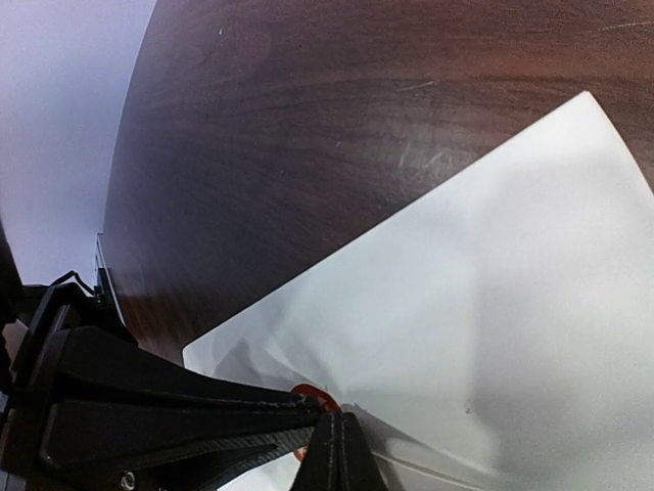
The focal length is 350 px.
- end effector lateral offset to the envelope (cm; count right as positive): 3.1
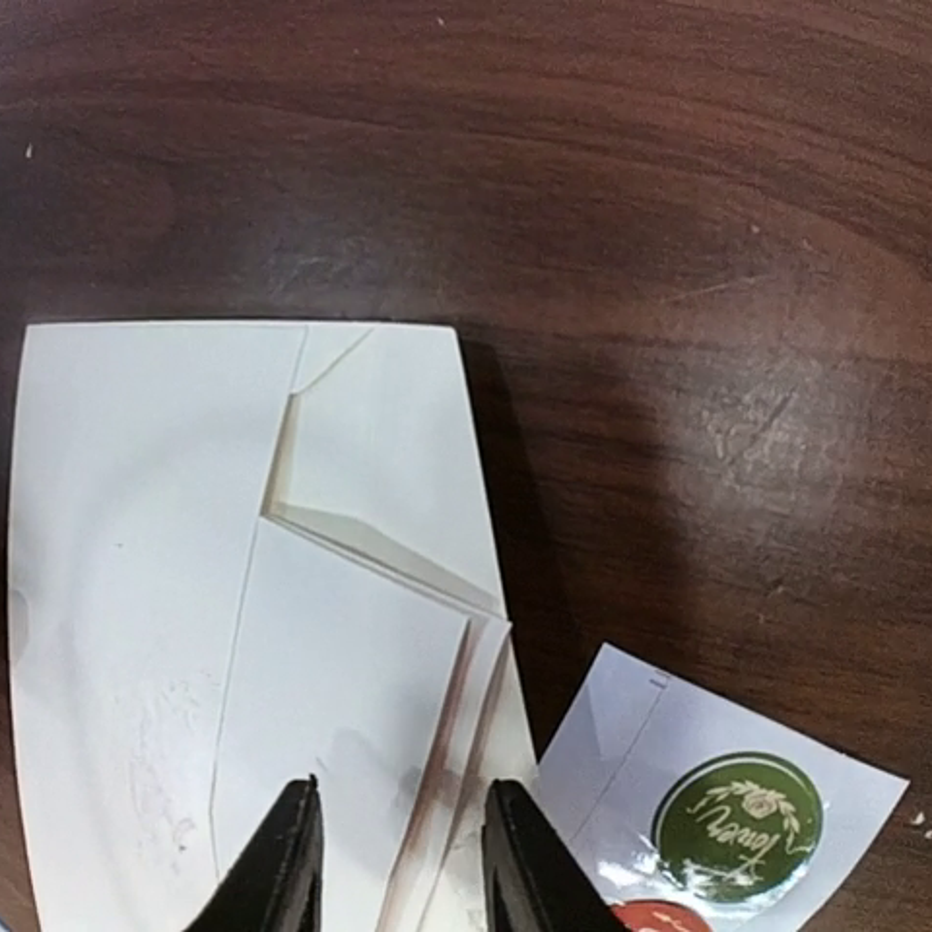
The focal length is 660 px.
- end effector lateral offset to the envelope at column 255, row 602 (cm; count right as positive): -3.0
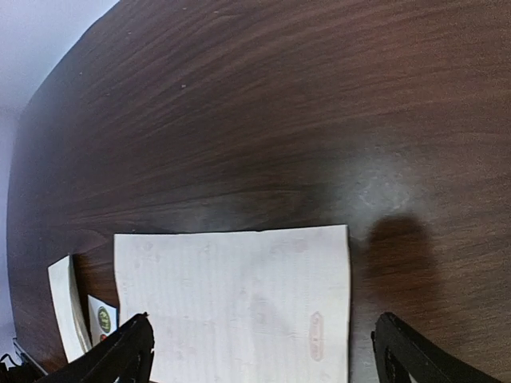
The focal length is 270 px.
- end effector lateral offset to the paper at column 249, row 306 (cm; count right as positive): -0.9
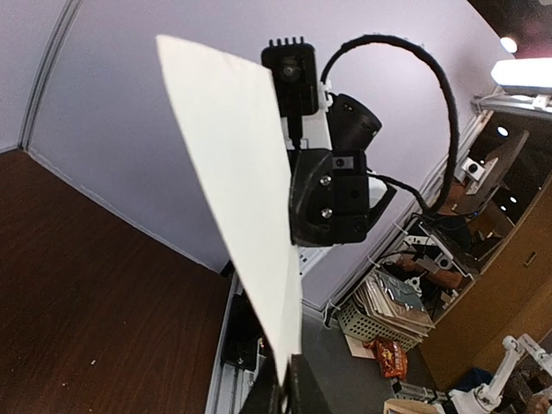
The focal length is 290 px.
- end effector lateral offset to the paper at column 221, row 92 (cm; positive means right): -1.7
